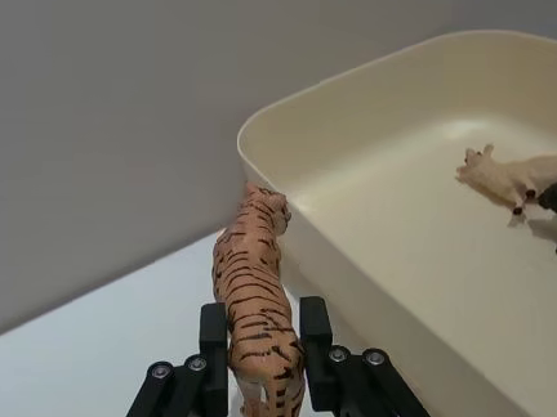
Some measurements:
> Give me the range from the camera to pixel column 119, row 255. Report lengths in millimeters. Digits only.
348
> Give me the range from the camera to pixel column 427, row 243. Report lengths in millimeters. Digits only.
335
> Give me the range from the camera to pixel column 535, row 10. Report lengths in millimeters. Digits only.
454
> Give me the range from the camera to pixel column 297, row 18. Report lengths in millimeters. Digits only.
330
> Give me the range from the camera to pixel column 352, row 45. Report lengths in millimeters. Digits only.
365
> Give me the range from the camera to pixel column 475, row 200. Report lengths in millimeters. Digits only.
365
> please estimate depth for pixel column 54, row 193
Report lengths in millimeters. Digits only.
299
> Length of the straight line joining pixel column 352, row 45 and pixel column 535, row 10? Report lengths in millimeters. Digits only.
198
